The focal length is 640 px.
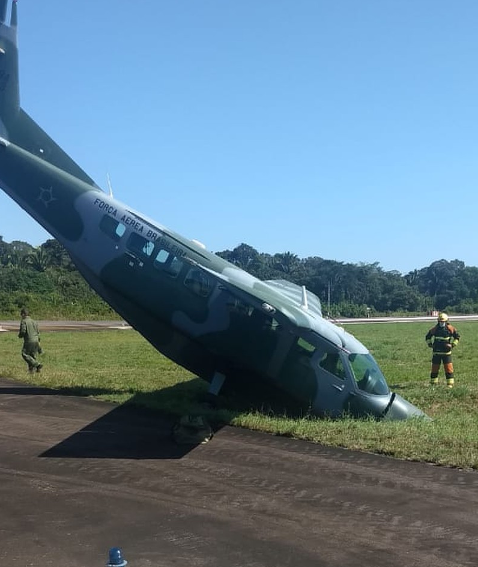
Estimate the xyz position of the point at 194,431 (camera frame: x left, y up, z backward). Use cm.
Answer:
(79, -261, -1135)

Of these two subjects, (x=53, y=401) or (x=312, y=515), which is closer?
(x=312, y=515)

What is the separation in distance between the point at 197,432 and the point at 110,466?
1.86 meters

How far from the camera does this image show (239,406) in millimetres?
14704

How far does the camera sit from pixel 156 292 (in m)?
14.7

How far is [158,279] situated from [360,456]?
251 inches

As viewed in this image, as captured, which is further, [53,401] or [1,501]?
[53,401]

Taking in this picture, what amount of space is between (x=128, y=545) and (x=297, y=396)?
23.6ft

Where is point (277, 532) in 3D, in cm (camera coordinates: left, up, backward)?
(-43, -281, -721)

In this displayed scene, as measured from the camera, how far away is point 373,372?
13438 mm

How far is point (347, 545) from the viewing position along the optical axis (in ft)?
22.3

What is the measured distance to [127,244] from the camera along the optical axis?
14986 mm

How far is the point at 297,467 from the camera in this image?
9.86m

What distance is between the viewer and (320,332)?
518 inches

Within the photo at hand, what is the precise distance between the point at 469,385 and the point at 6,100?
14.9m

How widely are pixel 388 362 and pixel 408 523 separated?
18.3m

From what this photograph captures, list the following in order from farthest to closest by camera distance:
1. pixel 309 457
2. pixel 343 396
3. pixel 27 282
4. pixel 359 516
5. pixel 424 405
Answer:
pixel 27 282, pixel 424 405, pixel 343 396, pixel 309 457, pixel 359 516

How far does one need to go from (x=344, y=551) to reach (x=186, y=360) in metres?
8.93

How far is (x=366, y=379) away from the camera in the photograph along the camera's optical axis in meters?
13.3

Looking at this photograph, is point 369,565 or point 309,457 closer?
point 369,565

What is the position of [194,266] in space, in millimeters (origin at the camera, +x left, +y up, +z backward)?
(987, 383, -14207)

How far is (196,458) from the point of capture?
1045 centimetres

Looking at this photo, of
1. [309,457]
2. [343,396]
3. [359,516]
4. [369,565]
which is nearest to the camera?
[369,565]
